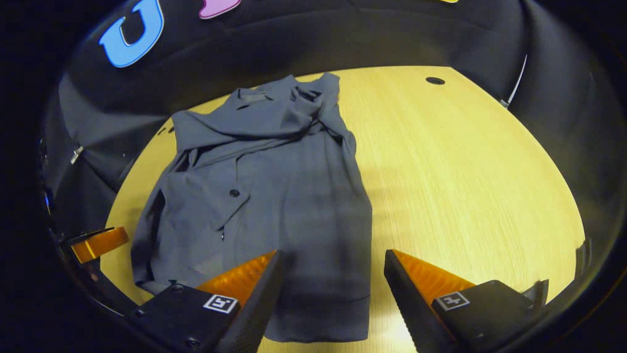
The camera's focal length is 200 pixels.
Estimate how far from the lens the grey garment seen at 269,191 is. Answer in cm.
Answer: 27.1 cm
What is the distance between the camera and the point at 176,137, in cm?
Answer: 35.6 cm
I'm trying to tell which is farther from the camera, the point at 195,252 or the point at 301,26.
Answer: the point at 301,26
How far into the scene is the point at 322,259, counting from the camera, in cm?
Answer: 19.4 cm
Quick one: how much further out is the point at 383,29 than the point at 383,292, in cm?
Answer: 19.6 cm
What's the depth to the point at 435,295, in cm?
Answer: 6.9 cm
